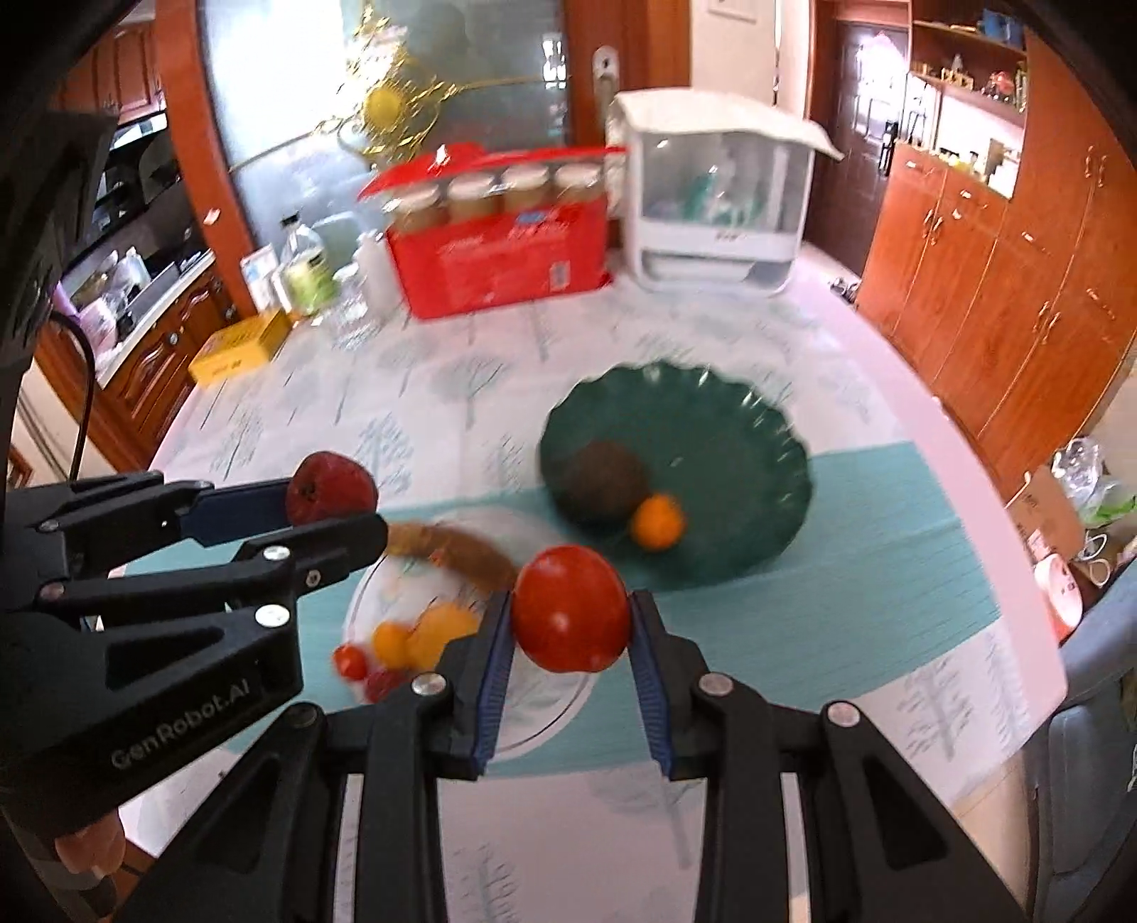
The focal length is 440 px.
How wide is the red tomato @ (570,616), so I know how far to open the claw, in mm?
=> Close to 31 millimeters.
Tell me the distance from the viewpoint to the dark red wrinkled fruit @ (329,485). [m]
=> The dark red wrinkled fruit @ (329,485) sits about 0.123 meters away.
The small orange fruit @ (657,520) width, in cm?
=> About 4.1 centimeters, judging by the image.
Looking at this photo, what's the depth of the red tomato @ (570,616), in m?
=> Looks like 0.104 meters.
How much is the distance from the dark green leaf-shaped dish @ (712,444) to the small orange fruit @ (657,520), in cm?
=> It comes to 12.1 centimeters.
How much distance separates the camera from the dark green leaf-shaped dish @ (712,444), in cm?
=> About 38.7 centimeters from the camera.
